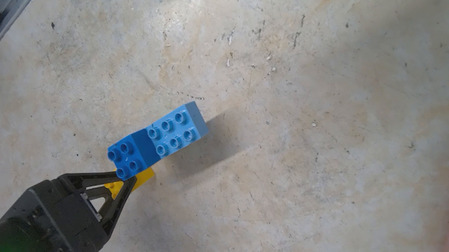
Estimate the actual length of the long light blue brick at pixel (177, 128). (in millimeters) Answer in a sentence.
The true length of the long light blue brick at pixel (177, 128), not its pixel size, is 85 mm.
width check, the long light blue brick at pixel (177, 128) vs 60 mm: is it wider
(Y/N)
N
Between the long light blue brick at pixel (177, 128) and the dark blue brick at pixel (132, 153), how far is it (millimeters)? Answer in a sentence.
Between the dark blue brick at pixel (132, 153) and the long light blue brick at pixel (177, 128), the distance is 44 mm.
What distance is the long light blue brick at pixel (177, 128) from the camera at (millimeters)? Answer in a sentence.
The long light blue brick at pixel (177, 128) has a depth from the camera of 203 mm.
